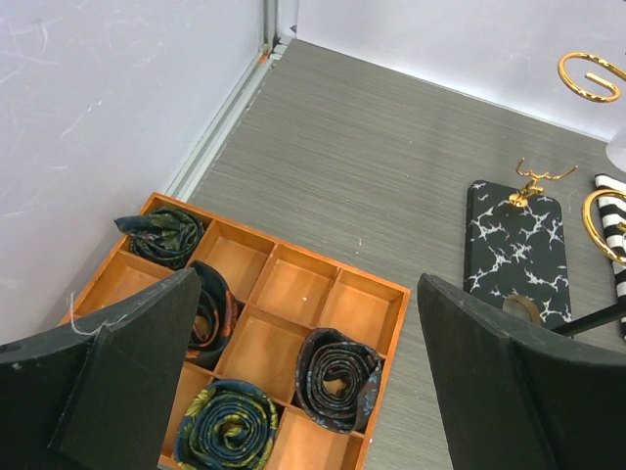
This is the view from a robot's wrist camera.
From the end effector fingertips to the tray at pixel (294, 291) it is 13.6 inches.
